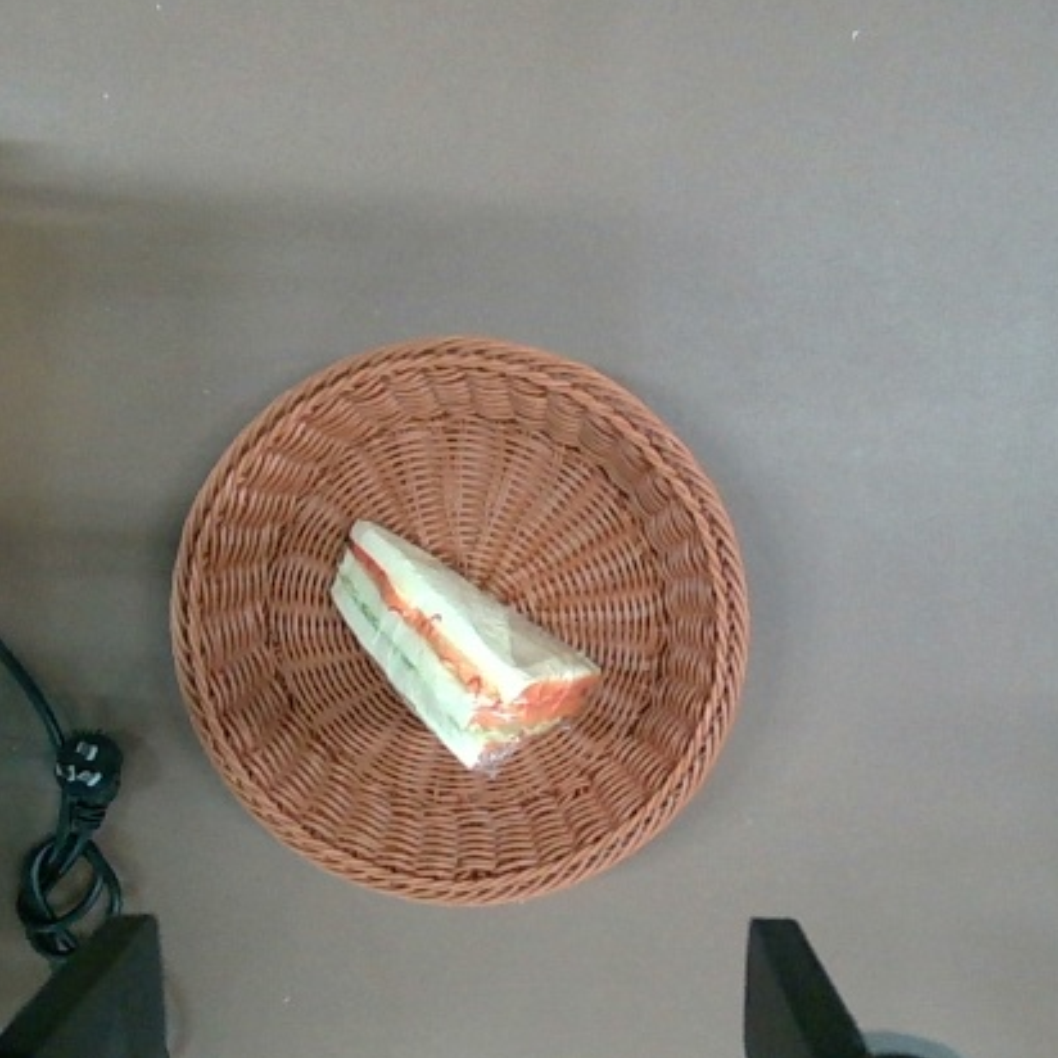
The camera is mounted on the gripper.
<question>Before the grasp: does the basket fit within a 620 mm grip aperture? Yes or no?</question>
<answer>yes</answer>
